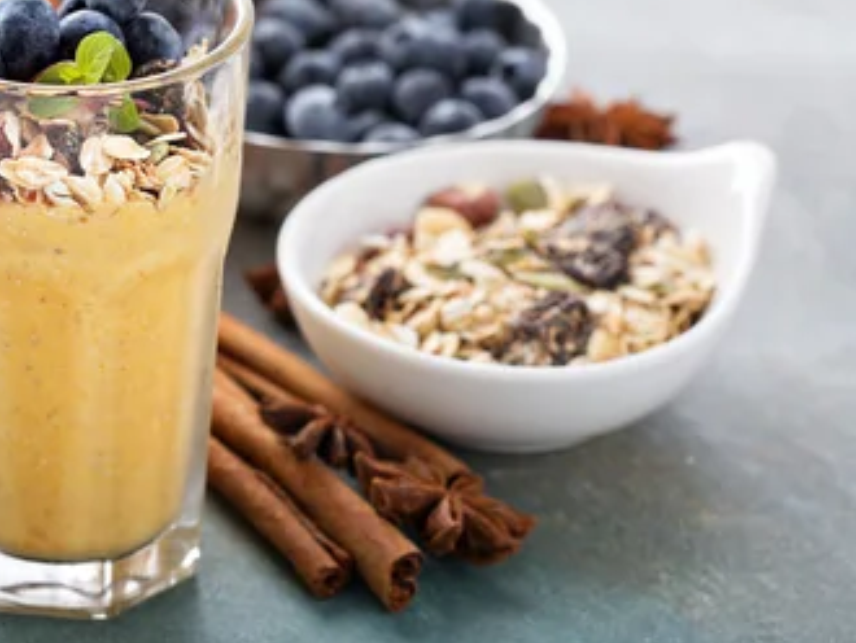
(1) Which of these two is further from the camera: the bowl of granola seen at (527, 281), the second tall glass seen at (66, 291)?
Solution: The bowl of granola.
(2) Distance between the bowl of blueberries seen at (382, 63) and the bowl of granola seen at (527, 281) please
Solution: 127 millimeters.
